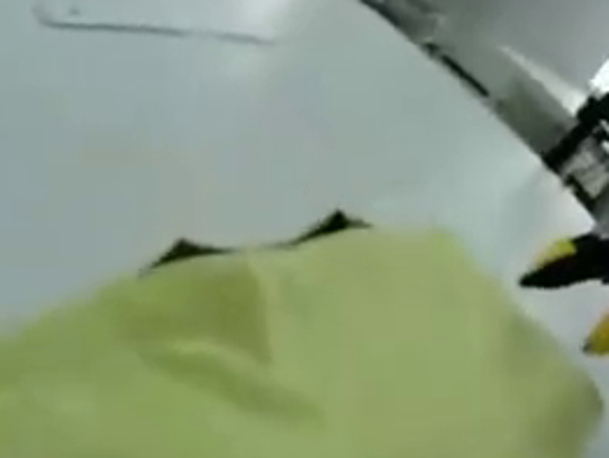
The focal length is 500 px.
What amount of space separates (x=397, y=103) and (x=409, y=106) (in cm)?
2.4

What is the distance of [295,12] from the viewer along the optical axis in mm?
682

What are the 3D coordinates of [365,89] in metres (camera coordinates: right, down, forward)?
(0.072, -0.163, 0.563)

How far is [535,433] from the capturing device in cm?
25.9

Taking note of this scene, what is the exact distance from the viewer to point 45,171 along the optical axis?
237mm

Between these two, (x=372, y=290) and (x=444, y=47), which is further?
(x=444, y=47)

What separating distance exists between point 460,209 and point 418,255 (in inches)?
5.54

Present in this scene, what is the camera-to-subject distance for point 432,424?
23.0 centimetres

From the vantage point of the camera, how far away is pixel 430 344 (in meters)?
0.274

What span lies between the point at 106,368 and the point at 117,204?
10.2 cm

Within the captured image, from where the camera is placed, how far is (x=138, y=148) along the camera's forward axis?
0.288 m

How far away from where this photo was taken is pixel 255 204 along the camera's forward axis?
0.302m

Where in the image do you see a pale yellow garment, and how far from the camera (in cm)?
[271,421], 18.9 cm

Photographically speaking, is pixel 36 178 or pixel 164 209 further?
pixel 164 209

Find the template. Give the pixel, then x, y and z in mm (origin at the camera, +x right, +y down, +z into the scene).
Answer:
[318, 232], at (9, 2, 303)

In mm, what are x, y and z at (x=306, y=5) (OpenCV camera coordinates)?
(9, -363, 748)

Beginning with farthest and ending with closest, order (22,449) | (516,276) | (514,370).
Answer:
(516,276), (514,370), (22,449)

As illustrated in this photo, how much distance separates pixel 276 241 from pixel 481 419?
155 millimetres

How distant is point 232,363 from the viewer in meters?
0.201
